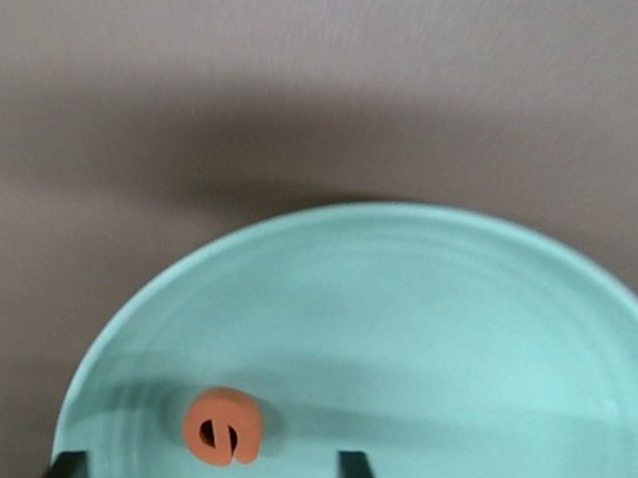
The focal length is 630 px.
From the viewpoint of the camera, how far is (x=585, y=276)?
0.175 m

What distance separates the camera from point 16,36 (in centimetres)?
17.2

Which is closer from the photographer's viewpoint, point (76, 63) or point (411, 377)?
point (76, 63)

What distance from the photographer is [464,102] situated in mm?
184

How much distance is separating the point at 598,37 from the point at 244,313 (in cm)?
12.7

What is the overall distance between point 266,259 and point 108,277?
55mm

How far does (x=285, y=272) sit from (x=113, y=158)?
0.063 m

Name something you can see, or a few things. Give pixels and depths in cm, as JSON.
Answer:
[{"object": "green plate", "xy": [456, 269], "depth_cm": 18.7}]

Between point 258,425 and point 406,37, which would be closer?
point 406,37

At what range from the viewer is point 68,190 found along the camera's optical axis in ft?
0.610

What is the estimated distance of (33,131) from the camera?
180 mm

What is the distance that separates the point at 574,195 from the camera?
0.636ft

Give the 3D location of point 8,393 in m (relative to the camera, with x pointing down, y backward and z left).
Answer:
(0.054, -0.205, 0.107)

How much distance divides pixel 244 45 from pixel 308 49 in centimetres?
1.8

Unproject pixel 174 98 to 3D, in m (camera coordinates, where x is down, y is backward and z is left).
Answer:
(-0.041, -0.180, 0.042)

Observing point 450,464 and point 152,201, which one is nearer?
point 152,201

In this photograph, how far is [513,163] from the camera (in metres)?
0.190

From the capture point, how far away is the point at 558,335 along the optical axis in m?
0.194
